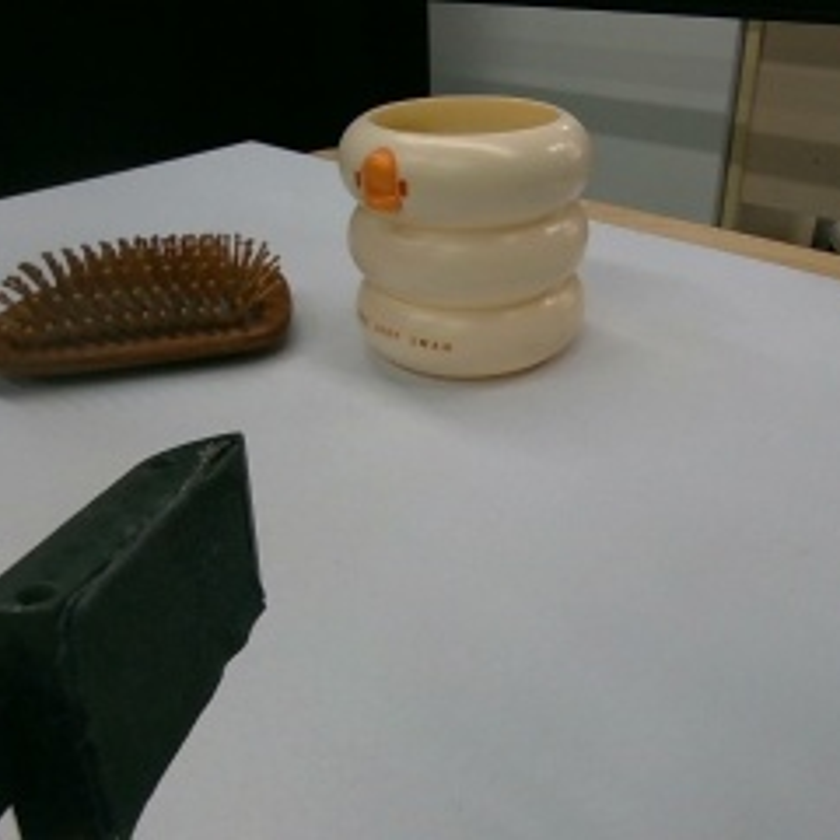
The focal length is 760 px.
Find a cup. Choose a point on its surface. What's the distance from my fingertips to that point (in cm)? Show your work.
Where the fingertips would meet: at (572, 463), depth ≈ 11.2 cm
Cup: at (467, 236), depth ≈ 28.9 cm
Forward = object depth − fingertip depth = 28.9 − 11.2 = 17.7 cm
Right of the fingertips ≈ -2.6 cm
Down from the fingertips ≈ -7.6 cm
Total distance = √(forward² + right² + down²) = √(17.7² + (-2.6)² + (-7.6)²) = 19.4 cm
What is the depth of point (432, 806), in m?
0.168
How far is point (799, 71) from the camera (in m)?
1.319
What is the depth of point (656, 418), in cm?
30.1
